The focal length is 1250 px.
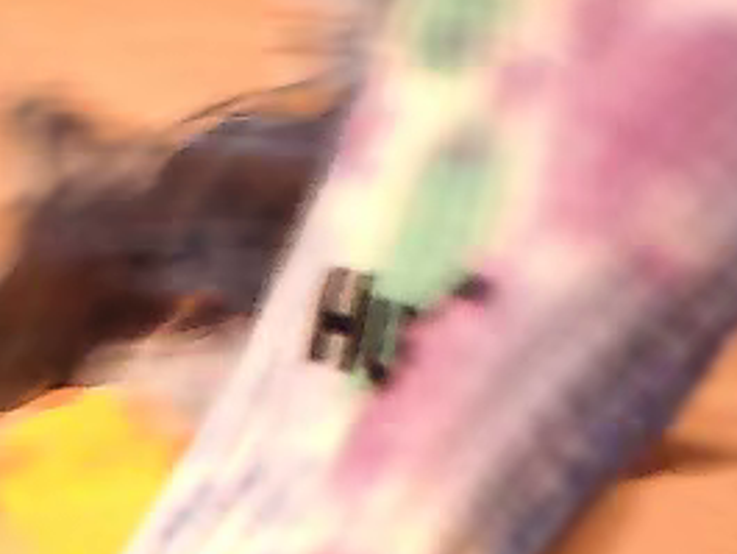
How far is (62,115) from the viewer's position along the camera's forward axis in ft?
1.813

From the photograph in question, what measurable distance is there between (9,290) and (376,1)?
17.7cm

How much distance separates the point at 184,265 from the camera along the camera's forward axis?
434 millimetres

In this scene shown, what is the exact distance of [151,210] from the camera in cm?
46.5

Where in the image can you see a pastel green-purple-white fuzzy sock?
[568, 243]

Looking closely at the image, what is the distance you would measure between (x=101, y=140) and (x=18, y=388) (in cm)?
11.1

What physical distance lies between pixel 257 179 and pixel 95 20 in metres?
0.186

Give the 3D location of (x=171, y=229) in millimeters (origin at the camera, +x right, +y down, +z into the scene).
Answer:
(-70, -17, 445)

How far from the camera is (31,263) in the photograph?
46.6 cm

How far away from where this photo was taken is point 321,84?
0.512 m

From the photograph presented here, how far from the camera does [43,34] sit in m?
0.593

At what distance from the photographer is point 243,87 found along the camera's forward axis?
52.7cm

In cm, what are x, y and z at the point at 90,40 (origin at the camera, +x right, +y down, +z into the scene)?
(-12.7, -10.7, 57.8)

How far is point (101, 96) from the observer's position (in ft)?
1.818
